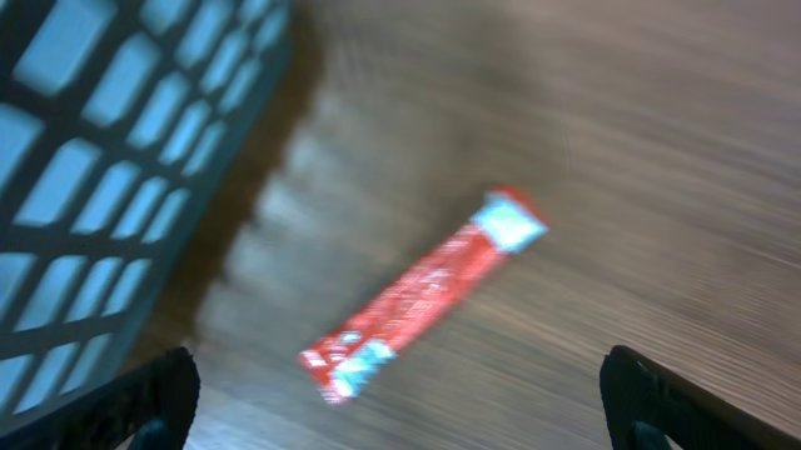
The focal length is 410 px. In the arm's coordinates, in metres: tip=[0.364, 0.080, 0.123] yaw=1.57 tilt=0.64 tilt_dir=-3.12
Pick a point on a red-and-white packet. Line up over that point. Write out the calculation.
Red-and-white packet: pixel (343, 358)
Going straight down, the gripper lands at: (404, 332)
Error right in the image ≈ -0.033 m
Error up in the image ≈ -0.014 m
Image right, in the arm's axes = (cos(yaw), sin(yaw)) = (cos(1.57), sin(1.57)) = (0.001, 1.000)
Image up, in the arm's axes = (-sin(yaw), cos(yaw)) = (-1.000, 0.001)
Move = error right × image right + error up × image up = -0.033 × (0.001, 1.000) + (-0.014) × (-1.000, 0.001) = (0.014, -0.033) m
Target = tip + move = (0.364, 0.080) + (0.014, -0.033) = (0.378, 0.047) m
Distance to move = √(0.014² + (-0.033)²) = 0.036 m
Already lined up (within 0.02 m)? 0.036 ≥ 0.02, so no
